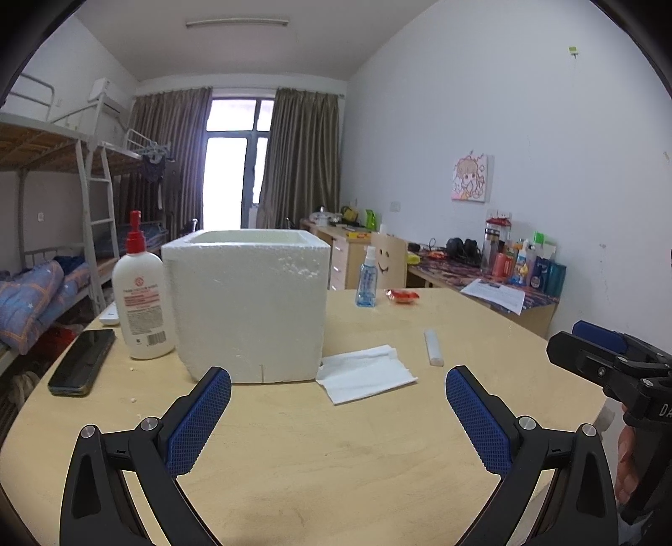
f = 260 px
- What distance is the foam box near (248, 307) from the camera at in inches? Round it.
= 10
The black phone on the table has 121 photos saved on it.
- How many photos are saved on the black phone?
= 121 photos
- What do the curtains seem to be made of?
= Fabric
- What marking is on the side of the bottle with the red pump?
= It has a printed label with red text and a barcode.
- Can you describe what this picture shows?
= A dorm-like room with bunk beds and desks is seen past a gripper's jaws, with a white box, bottles, a phone and a folded tissue on a table in front.
